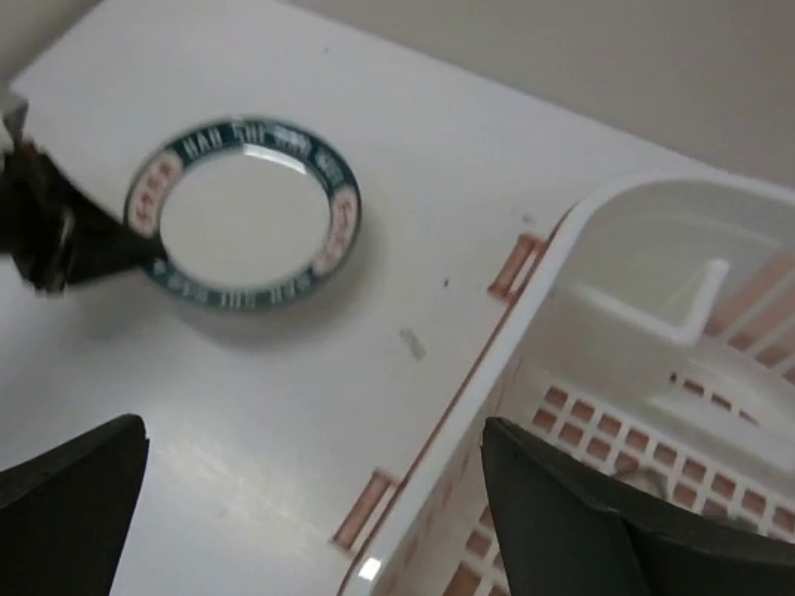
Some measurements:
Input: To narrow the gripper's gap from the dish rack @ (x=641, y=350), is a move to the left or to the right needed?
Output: Right
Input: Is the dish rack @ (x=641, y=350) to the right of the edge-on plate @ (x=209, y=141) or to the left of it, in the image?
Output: Right
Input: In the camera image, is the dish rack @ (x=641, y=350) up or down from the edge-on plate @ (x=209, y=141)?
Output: Down
